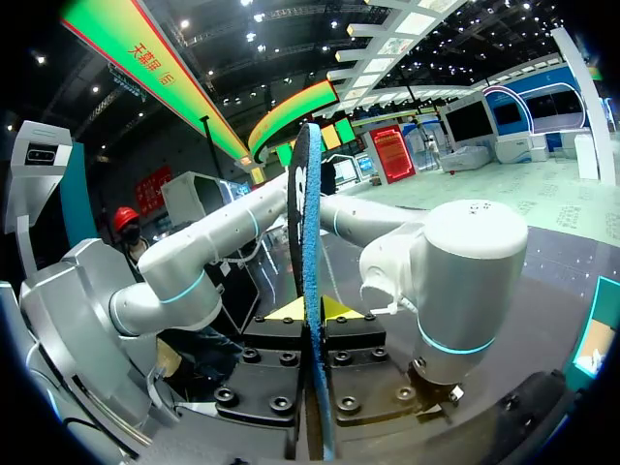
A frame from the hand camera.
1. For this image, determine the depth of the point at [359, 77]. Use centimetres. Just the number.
707.3
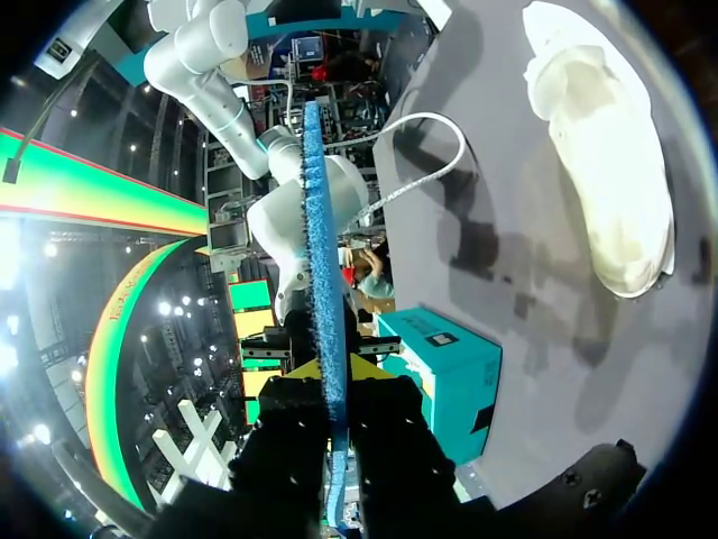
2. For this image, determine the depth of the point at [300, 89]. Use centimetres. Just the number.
202.0
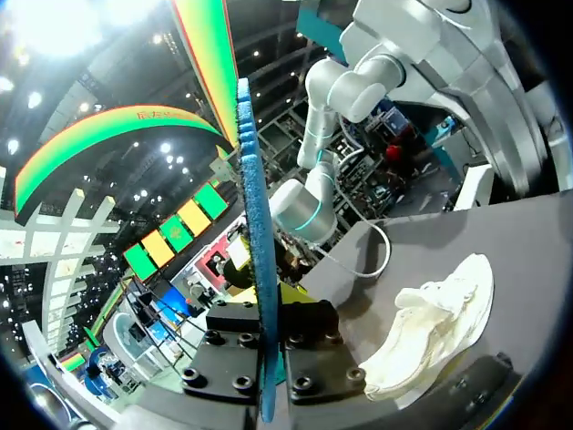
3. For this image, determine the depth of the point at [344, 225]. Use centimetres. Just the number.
248.0
